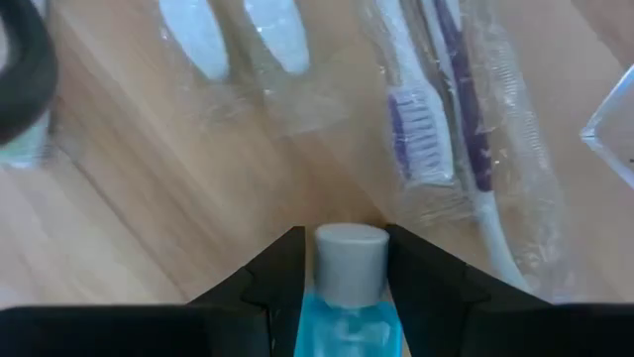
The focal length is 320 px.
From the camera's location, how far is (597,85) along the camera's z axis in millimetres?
102

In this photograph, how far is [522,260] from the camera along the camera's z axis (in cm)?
10.9

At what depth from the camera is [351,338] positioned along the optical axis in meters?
0.098

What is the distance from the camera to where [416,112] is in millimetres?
106

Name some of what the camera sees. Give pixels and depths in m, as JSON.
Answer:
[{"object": "pale cap", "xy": [349, 260], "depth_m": 0.090}]

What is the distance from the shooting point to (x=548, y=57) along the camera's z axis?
102 mm

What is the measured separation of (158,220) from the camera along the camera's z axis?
0.118m

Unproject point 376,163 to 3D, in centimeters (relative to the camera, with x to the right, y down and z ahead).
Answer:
(2.0, -0.6, 11.0)

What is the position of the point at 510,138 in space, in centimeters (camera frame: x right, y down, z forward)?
(6.3, -1.4, 10.5)

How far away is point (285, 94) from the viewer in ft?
0.361

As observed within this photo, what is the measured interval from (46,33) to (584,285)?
207mm

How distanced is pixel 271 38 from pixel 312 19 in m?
0.016

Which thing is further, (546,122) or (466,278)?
(546,122)

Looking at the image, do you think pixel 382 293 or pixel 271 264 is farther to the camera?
pixel 382 293

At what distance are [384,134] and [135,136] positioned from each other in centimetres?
8.9

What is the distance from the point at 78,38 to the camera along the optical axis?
0.114 m

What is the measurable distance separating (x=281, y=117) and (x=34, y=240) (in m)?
0.109

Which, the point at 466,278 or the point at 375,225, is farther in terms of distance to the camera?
the point at 375,225
